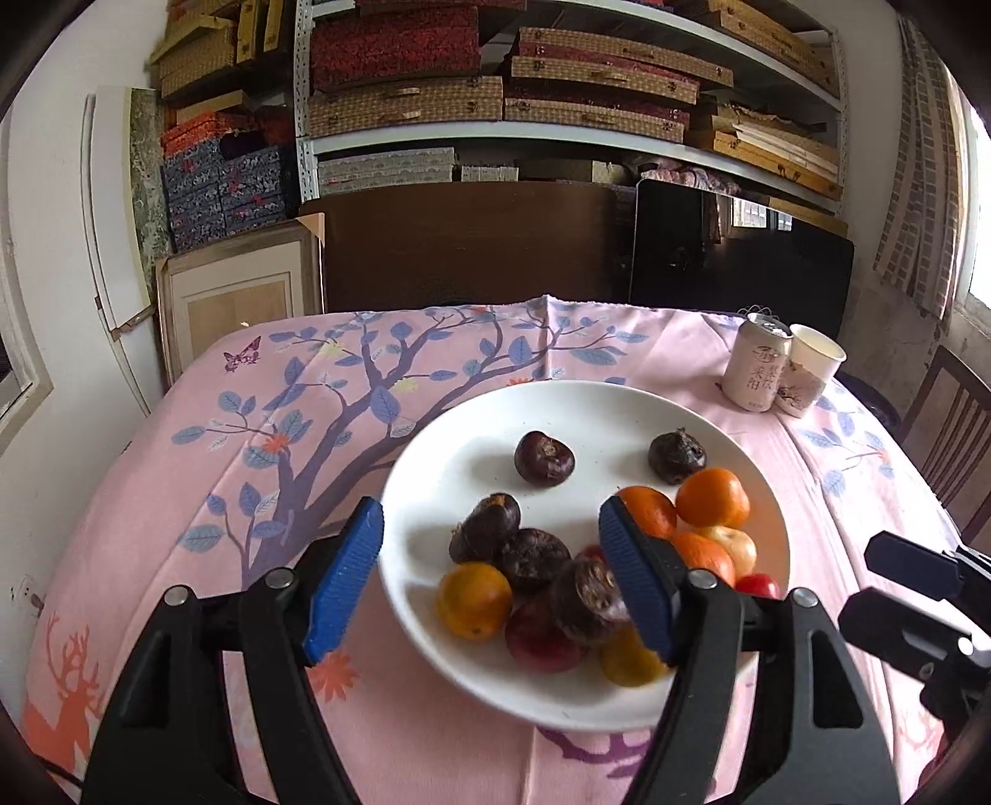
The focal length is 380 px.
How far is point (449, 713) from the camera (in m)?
0.141
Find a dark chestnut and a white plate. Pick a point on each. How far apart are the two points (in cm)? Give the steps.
Dark chestnut: at (545, 462), depth ~ 24.8 cm
White plate: at (459, 459), depth ~ 26.3 cm
Offset across the image ~ 5.8 cm
Depth offset = 26.3 - 24.8 = 1.5 cm
Distance = sqrt(offset across the image**2 + depth offset**2) = sqrt(5.8**2 + 1.5**2) = 6.0 cm
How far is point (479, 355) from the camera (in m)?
0.402
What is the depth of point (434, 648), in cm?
14.2
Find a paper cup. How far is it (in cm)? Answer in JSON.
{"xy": [813, 367], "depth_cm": 28.1}
